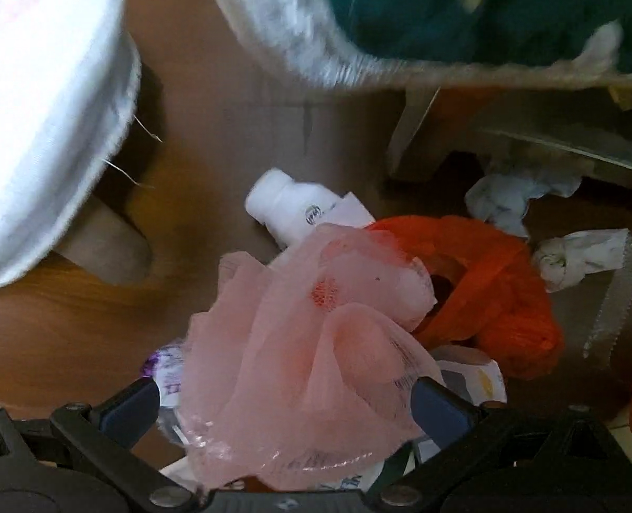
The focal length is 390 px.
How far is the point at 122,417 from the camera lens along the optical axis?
99mm

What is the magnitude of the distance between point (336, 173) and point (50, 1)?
253 millimetres

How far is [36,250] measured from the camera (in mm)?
171

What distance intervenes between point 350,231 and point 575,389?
268mm

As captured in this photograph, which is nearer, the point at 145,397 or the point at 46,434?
the point at 46,434

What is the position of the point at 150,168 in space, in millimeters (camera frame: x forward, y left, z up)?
(317, 143, 79)

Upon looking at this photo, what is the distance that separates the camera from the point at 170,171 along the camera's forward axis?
0.317 meters

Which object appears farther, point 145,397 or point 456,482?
point 145,397

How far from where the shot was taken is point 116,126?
18.5cm

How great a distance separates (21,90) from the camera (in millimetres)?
142

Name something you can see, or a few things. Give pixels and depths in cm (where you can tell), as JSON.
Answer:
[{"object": "wood floor", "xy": [1, 358], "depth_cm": 27.7}, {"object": "pink mesh puff", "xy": [306, 352]}]

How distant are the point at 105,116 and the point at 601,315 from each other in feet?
1.407

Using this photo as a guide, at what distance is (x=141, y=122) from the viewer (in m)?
0.326

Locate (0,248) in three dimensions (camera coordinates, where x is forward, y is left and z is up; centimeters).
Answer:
(14.1, 14.7, 0.7)

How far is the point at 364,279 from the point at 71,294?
248mm

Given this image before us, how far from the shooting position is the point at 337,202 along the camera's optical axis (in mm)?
270

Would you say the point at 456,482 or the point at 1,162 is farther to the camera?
the point at 1,162

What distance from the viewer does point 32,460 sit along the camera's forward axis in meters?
0.055
